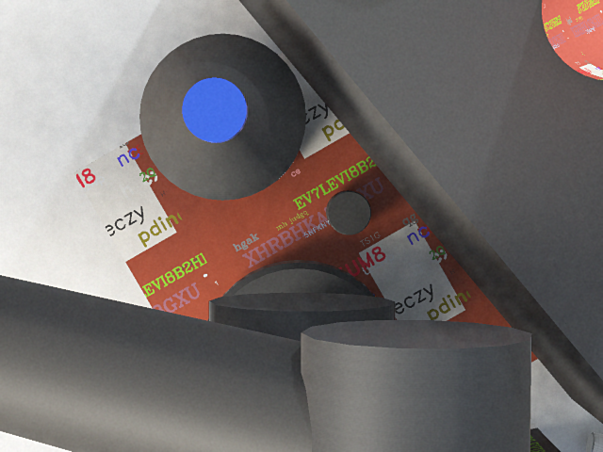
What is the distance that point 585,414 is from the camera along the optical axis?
918mm

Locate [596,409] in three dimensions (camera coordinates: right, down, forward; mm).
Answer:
(180, 112, 778)

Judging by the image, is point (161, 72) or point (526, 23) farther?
point (161, 72)

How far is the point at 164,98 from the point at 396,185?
0.279 meters

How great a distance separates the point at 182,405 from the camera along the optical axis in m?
0.604

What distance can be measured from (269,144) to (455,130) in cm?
9.8

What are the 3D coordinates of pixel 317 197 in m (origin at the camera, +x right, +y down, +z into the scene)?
(0.011, -0.020, 0.909)

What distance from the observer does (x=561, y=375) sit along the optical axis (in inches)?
32.82

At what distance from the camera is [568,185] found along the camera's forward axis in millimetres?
608

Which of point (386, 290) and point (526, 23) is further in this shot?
point (386, 290)

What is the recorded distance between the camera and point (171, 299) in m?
0.911

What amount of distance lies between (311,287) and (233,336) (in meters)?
0.256

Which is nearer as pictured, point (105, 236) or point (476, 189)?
point (476, 189)

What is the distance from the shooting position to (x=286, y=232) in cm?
91.0

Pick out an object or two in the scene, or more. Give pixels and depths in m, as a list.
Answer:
- bottle (222,117): 0.596 m

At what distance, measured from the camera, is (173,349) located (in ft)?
2.032

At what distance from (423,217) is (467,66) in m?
0.287

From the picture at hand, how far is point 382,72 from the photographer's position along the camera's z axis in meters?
0.605
